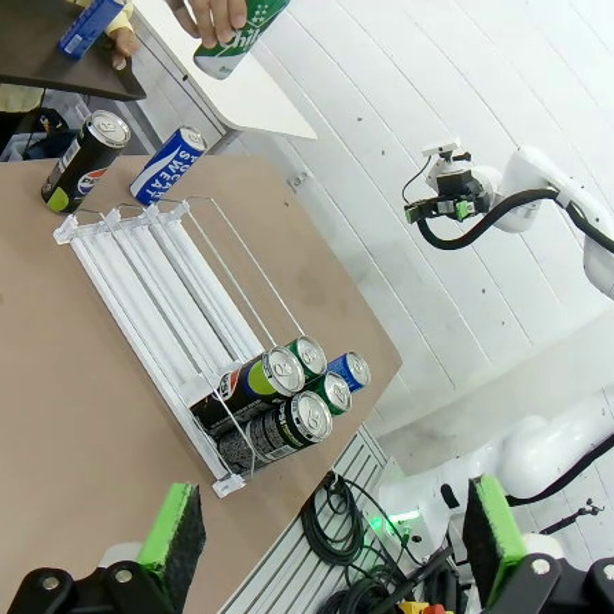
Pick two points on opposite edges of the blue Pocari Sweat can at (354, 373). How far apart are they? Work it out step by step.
Physical size ≈ 5.2 cm
Endpoints: (338, 357), (366, 385)
Size in the image = sqrt((366 - 338)^2 + (385 - 357)^2) = 40 px
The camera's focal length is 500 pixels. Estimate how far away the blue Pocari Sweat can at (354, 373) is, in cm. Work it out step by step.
Depth = focal length * physical size / size in the image = 500 * 5.2 / 40 = 65.0 cm
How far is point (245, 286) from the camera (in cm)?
80.7
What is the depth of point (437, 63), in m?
1.748
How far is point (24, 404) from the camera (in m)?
0.441
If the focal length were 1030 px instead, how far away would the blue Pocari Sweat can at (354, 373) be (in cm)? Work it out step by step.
Depth = focal length * physical size / size in the image = 1030 * 5.2 / 40 = 133.9 cm
